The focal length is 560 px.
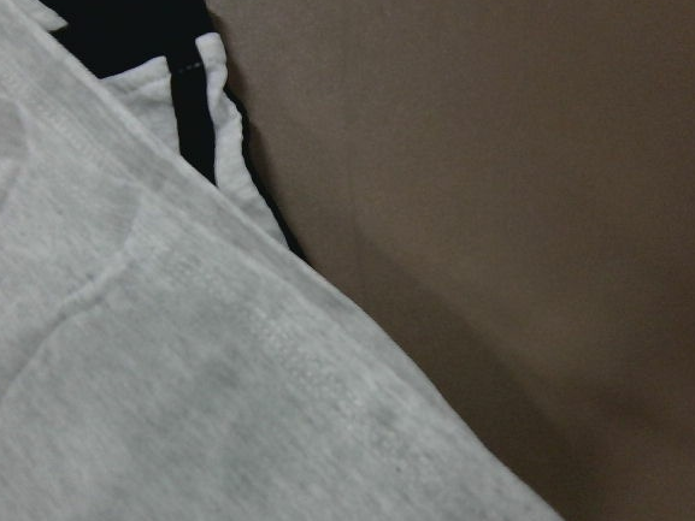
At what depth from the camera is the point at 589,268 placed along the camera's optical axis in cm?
15.4

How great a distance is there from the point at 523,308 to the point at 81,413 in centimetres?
12.9

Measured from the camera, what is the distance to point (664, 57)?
16.0 centimetres

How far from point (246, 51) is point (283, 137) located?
31 mm

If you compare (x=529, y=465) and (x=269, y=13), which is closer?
(x=529, y=465)

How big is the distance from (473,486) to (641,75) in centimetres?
12.3

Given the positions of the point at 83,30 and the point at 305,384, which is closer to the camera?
the point at 305,384

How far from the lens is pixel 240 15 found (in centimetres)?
17.4

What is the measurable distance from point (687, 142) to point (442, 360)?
9.1 centimetres

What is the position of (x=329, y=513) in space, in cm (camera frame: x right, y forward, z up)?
(-0.5, 14.3, -6.5)

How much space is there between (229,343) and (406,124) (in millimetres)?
81

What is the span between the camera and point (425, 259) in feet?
0.521

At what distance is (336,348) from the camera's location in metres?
0.147

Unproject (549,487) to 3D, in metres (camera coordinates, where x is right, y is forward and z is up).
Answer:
(0.054, 0.148, -0.060)

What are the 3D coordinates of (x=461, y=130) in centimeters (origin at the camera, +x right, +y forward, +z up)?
(3.3, 16.3, 3.8)

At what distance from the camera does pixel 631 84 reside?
6.29 inches

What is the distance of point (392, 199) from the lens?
16.2 centimetres

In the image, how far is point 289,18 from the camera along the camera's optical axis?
0.566 feet

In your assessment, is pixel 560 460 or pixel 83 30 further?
pixel 83 30

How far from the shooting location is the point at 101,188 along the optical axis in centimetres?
16.5

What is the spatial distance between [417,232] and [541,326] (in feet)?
0.140
